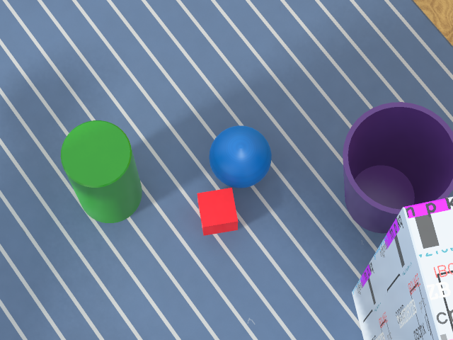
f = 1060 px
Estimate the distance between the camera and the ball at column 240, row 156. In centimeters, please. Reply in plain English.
The camera is separated from the ball at column 240, row 156 by 65.5 cm.
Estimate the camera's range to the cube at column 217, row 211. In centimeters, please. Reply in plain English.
The distance from the camera to the cube at column 217, row 211 is 66.2 cm.
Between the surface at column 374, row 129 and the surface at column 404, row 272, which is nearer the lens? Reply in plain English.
Between the surface at column 374, row 129 and the surface at column 404, row 272, the nearer to the camera turns out to be the surface at column 404, row 272.
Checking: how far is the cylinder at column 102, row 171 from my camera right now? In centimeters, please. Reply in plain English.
The distance from the camera to the cylinder at column 102, row 171 is 60.6 cm.
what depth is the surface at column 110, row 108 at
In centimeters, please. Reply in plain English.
Relative to the camera, the surface at column 110, row 108 sits at a depth of 70.6 cm.
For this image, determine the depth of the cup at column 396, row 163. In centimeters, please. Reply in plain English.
The cup at column 396, row 163 is at a depth of 68.3 cm.
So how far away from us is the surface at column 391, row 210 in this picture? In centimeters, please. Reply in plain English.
Looking through the camera, the surface at column 391, row 210 is about 59.8 cm away.
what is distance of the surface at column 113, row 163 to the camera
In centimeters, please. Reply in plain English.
The picture puts the surface at column 113, row 163 at a depth of 60.8 cm.
